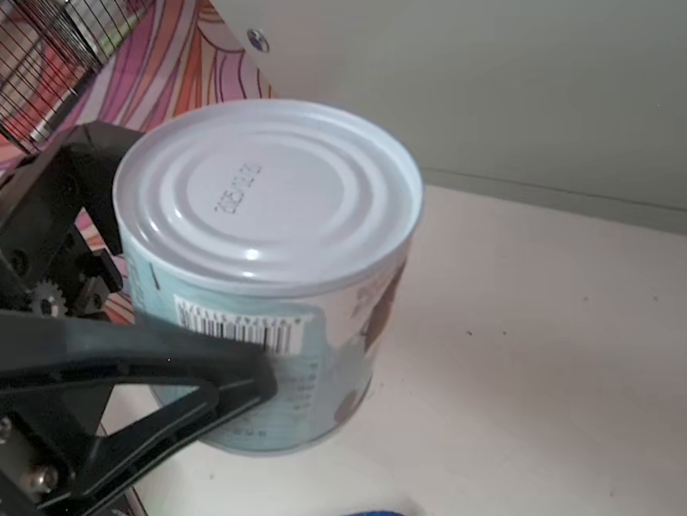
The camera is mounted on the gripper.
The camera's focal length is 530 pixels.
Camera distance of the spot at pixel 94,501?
Estimated at 12.8 centimeters.
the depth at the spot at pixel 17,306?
14.1 centimeters, roughly.
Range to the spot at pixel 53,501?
The depth is 12.5 centimeters.
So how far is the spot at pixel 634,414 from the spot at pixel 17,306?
32.8 centimeters or so.
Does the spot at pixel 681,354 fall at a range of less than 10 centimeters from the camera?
no
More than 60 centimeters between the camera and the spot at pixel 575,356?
no
